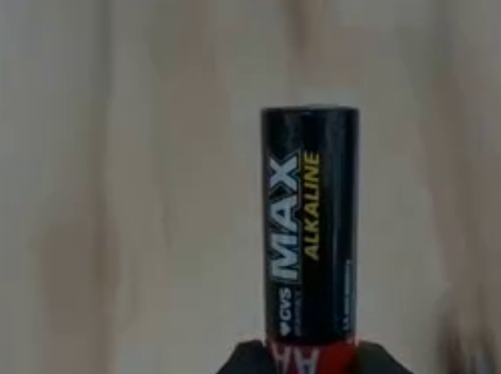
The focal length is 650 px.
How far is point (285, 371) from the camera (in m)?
0.095
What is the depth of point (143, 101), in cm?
22.9
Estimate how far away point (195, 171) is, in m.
0.217
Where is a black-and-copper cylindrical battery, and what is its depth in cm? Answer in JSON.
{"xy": [311, 131], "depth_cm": 8.9}
